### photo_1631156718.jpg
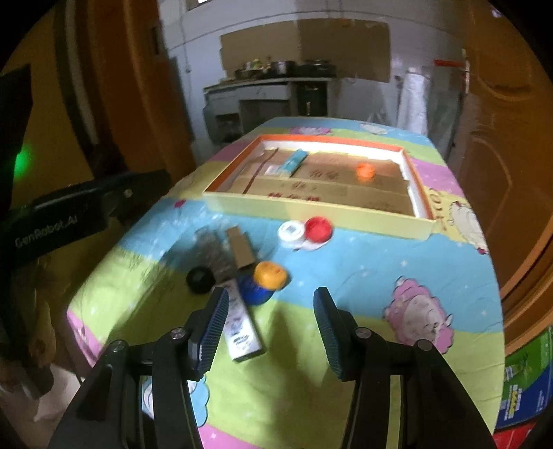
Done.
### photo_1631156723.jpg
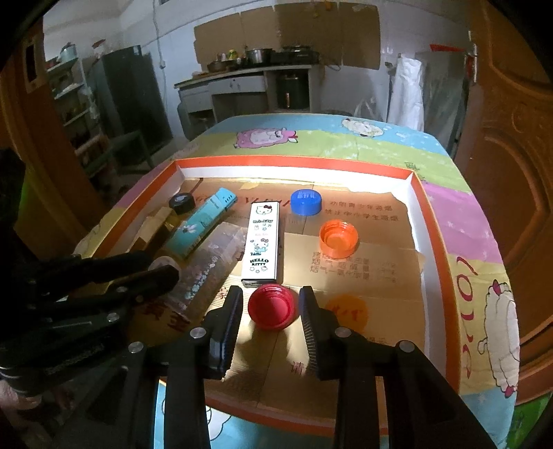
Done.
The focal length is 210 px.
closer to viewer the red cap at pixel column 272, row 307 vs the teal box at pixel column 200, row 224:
The red cap.
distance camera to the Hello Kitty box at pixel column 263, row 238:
163 mm.
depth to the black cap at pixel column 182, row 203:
213 mm.
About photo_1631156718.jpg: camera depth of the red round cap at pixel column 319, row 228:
236 mm.
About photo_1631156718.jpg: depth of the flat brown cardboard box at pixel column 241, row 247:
222 mm.
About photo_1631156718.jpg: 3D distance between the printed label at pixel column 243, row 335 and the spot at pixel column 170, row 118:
382 mm.
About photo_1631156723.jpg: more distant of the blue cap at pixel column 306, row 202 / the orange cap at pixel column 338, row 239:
The blue cap.
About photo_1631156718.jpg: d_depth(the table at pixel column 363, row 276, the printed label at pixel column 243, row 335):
37 mm.
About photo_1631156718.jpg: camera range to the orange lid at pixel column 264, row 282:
186 mm.
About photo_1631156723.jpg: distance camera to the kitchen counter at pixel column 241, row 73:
1211 mm.
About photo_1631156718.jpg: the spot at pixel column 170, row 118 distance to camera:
323 mm.
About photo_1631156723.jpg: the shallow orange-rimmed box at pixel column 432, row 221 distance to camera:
140 mm.
